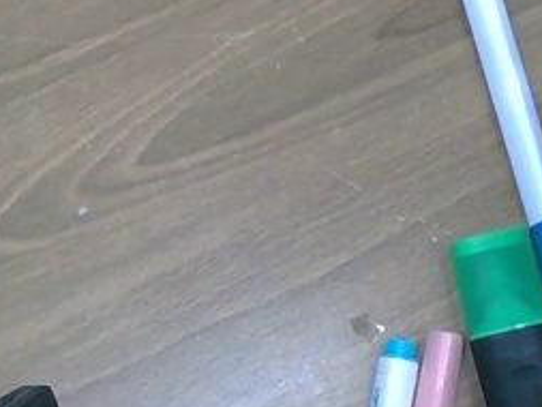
- depth reading for the blue-capped white marker at (483, 1): 28.6cm.
- the green cap width: 2.6cm.
- depth at the green cap: 26.7cm.
